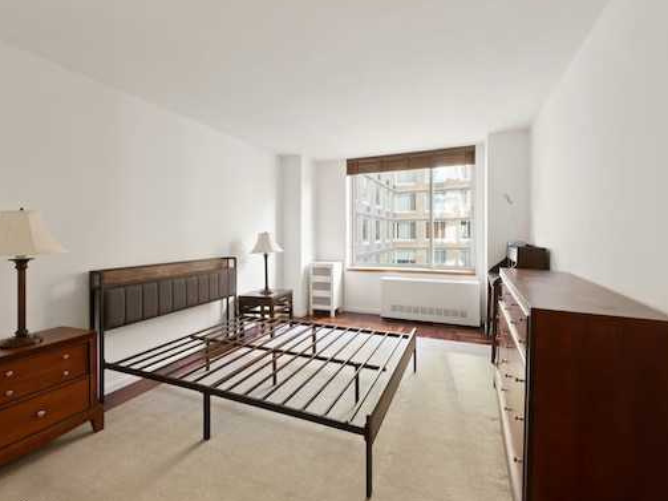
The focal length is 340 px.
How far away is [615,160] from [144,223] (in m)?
3.45

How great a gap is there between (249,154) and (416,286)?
118 inches

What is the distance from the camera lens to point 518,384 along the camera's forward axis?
174 cm

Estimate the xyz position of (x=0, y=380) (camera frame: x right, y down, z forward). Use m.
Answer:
(-1.79, 0.70, 1.72)

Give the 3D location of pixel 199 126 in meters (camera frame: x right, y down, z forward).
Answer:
(-1.51, -1.38, 3.70)

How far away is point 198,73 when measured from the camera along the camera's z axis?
2.58 metres

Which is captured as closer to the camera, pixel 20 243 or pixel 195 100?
pixel 20 243

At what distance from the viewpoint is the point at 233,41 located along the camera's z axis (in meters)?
2.17

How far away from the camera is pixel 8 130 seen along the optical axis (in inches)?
82.8

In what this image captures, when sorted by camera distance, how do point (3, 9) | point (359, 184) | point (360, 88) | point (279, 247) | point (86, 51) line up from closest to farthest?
point (3, 9), point (86, 51), point (360, 88), point (279, 247), point (359, 184)

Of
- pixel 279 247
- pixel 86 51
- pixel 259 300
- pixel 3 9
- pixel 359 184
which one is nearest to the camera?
pixel 3 9

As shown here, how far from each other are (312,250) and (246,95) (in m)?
3.15

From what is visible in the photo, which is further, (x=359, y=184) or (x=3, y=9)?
(x=359, y=184)

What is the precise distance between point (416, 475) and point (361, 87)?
282cm

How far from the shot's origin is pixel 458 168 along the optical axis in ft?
17.4

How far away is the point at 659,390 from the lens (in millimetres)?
1242

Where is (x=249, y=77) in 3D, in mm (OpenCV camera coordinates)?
(-690, -1386, 2674)

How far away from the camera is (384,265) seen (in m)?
5.81

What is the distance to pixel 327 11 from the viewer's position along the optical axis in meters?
1.91

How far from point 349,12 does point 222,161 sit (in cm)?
259

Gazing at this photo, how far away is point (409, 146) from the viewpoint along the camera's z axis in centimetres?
492

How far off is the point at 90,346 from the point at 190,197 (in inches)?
73.9
